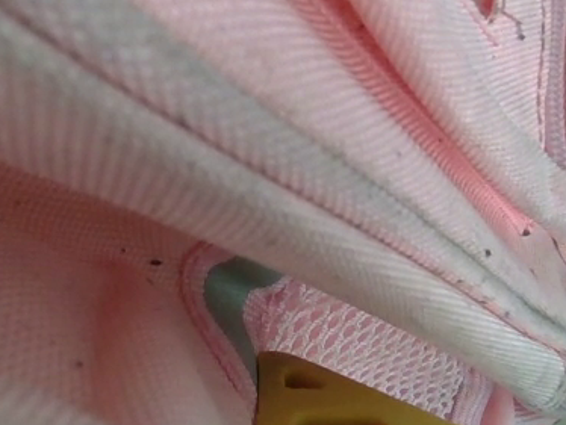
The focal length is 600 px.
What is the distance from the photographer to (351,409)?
76 mm

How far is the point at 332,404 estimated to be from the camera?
0.077 m

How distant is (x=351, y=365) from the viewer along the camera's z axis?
0.381 ft

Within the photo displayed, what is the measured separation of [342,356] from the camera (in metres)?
0.115
